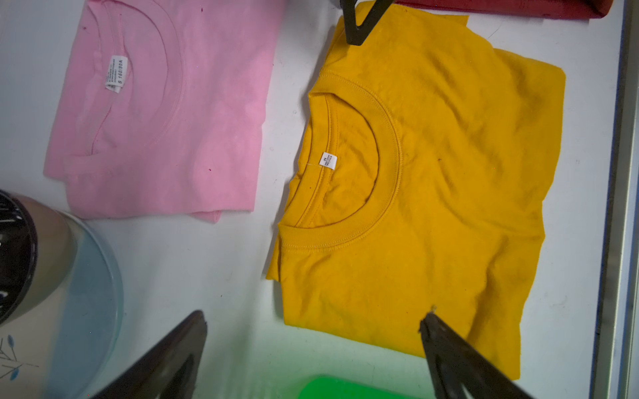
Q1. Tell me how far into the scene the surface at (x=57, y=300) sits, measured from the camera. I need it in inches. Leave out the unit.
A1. 9.2

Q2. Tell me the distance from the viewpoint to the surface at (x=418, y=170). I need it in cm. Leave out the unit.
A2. 22.1

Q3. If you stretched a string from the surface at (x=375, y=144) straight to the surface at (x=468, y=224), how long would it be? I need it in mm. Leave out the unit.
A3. 117

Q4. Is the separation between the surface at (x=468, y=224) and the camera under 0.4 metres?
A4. yes

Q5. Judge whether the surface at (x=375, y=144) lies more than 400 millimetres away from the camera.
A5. no

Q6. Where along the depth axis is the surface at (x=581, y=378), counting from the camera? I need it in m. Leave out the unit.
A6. 0.221

